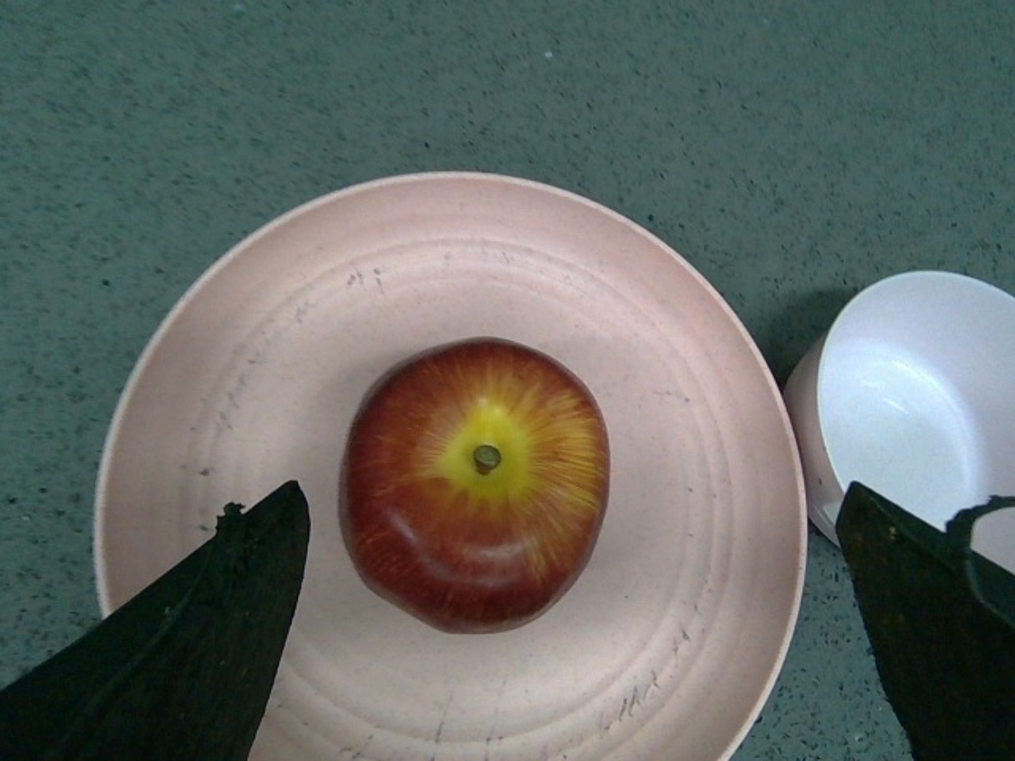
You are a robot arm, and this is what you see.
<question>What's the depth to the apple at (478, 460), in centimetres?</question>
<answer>Somewhere near 15.1 centimetres.</answer>
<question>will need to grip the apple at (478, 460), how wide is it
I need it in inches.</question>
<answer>2.6 inches, roughly.</answer>
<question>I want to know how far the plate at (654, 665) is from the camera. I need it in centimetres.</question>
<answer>I'd say 21.4 centimetres.</answer>
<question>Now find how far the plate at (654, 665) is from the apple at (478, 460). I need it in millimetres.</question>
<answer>Looks like 115 millimetres.</answer>
